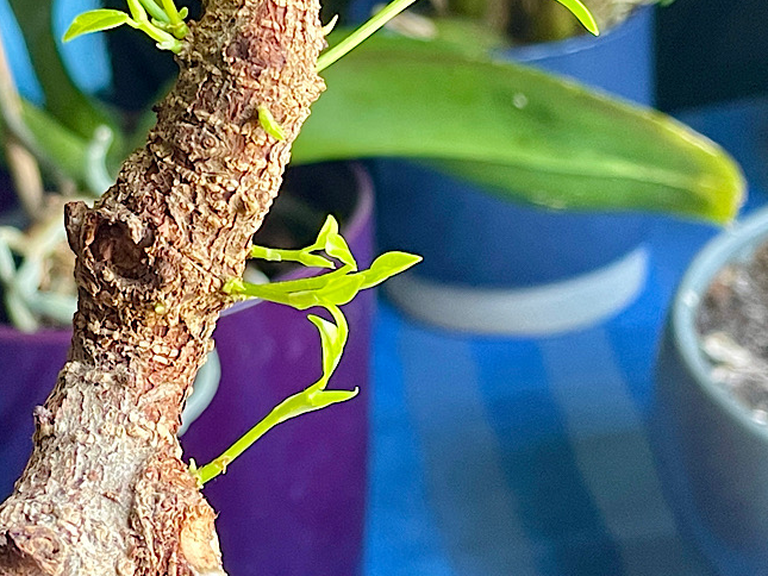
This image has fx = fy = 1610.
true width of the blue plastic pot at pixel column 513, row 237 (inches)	4.9
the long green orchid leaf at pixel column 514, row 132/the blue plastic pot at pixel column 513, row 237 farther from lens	blue plastic pot
